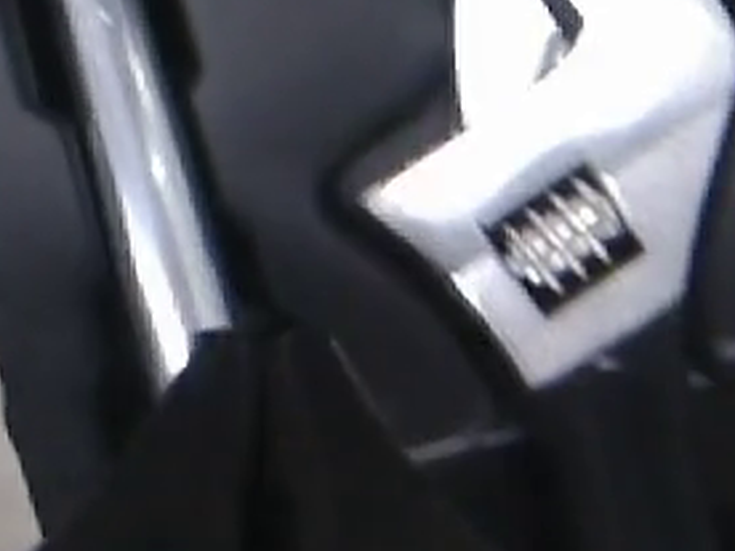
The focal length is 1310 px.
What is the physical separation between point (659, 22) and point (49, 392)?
0.094 metres

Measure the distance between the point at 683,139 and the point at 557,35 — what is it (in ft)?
0.070

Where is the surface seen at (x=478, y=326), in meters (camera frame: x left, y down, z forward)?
(-0.015, 0.007, 0.183)

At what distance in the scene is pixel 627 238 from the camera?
181mm

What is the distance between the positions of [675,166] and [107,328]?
0.078 meters

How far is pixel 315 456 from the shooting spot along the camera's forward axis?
95mm

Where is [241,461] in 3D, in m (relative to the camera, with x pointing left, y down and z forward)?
(0.009, 0.013, 0.094)

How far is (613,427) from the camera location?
18.5 centimetres

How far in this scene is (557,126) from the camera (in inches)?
6.99

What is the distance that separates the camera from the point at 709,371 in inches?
7.37

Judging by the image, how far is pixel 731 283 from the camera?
18.3 cm

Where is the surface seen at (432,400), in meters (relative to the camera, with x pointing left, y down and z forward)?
(-0.009, 0.017, 0.184)

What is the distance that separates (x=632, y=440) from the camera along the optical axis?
18.5cm

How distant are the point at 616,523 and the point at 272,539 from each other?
0.092 meters

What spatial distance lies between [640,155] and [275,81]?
0.050 meters

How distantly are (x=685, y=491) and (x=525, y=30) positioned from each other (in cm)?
6.4

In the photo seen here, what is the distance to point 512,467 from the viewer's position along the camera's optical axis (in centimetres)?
18.8

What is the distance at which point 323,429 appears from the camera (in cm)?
9.8
